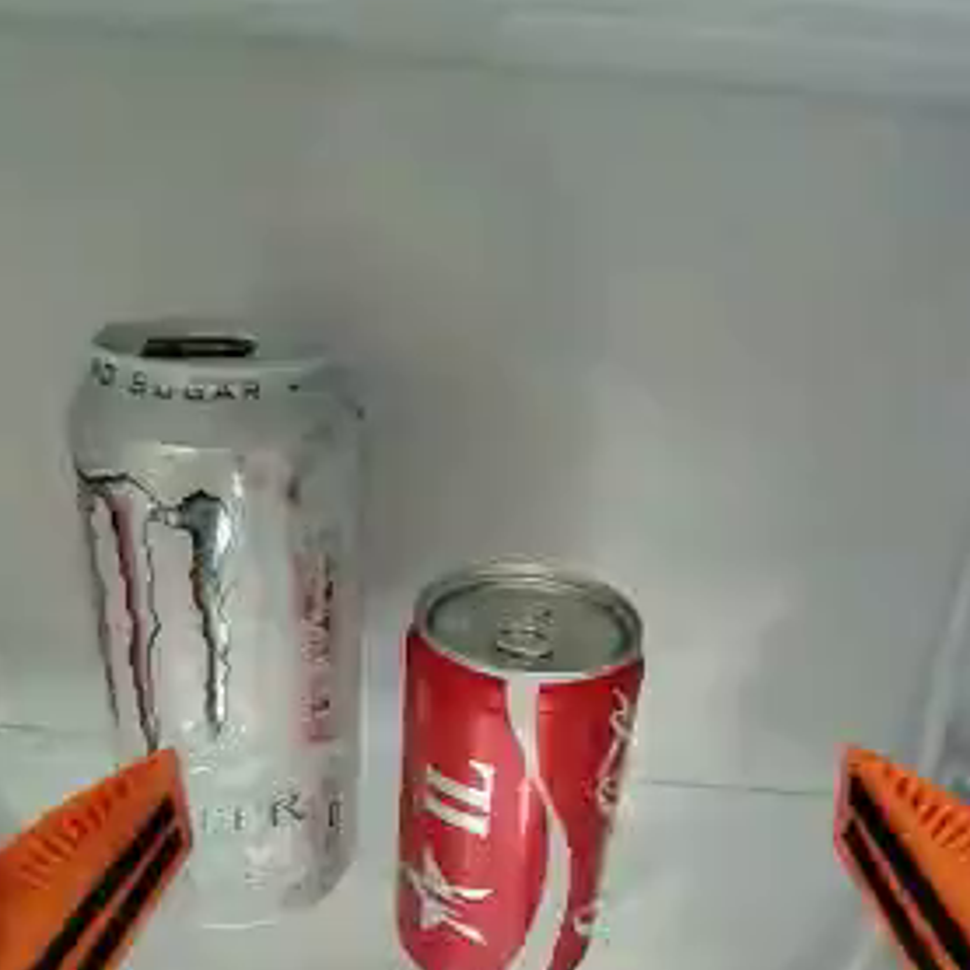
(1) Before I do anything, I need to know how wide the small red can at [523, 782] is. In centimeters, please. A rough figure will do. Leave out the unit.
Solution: 5
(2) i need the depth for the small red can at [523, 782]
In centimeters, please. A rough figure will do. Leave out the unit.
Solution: 19
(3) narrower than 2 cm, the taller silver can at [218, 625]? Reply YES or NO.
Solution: NO
